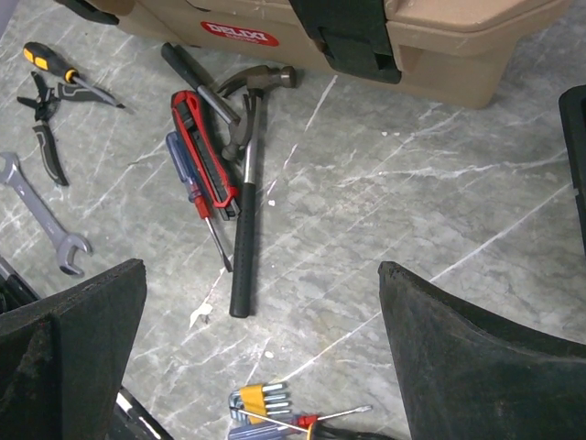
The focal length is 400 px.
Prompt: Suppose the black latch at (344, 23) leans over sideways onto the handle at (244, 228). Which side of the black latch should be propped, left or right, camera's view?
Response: left

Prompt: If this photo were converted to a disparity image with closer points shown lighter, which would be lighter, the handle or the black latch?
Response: the black latch

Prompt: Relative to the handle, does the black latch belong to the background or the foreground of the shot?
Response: the foreground

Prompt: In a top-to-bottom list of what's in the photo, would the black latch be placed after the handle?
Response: no

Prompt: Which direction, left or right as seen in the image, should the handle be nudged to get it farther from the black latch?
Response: left

